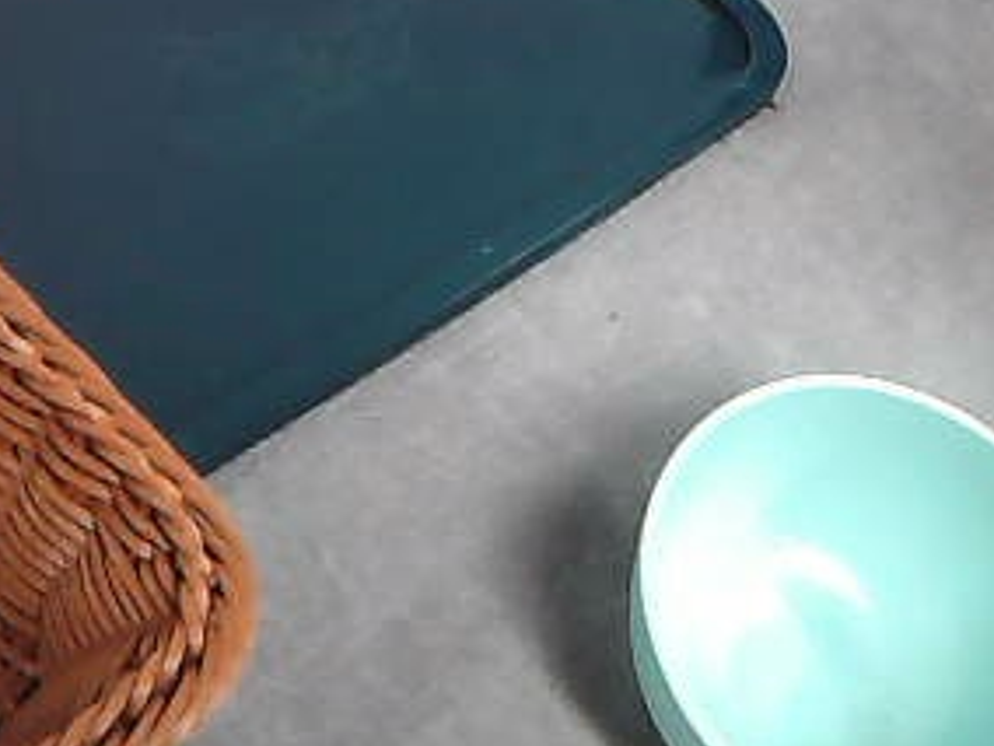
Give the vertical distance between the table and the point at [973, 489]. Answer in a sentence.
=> It's 33 millimeters up.
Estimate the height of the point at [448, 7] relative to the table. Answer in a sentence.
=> It's 0 millimeters up.
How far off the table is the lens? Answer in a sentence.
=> It's 351 millimeters up.
